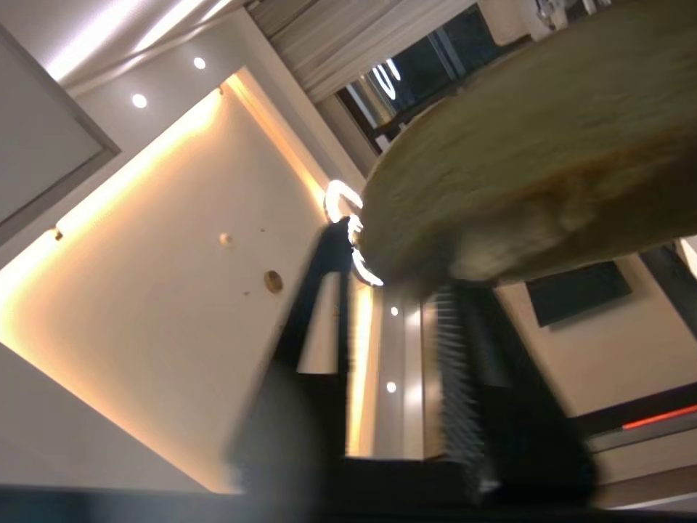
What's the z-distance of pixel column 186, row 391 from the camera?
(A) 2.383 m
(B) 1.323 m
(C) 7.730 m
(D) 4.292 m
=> A
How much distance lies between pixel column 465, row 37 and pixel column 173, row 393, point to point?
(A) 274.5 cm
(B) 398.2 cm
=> B
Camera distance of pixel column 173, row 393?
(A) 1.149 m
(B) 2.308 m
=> B
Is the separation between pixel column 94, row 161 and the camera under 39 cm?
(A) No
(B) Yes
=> A
